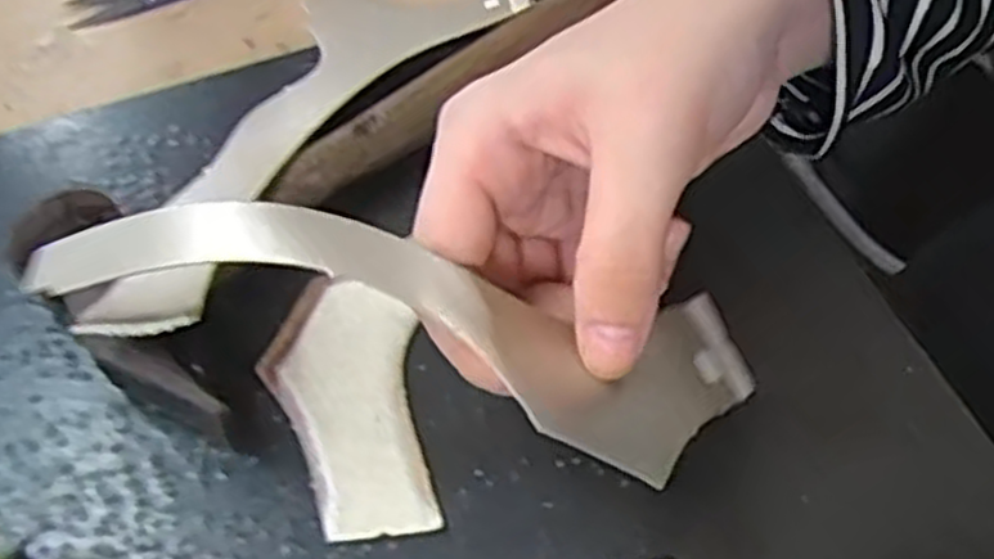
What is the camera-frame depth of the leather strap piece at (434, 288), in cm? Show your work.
Edge pixels: (108, 224), (724, 414)
True size across the view ≈ 15.4 cm
Size in pixels = √((724 − 108)² + (414 − 224)²) = 645 px
Focal length ≈ 970 px
Distance from the camera = focal length × true size / size in pixels = 970 × 15.4 / 645 = 23.2 cm
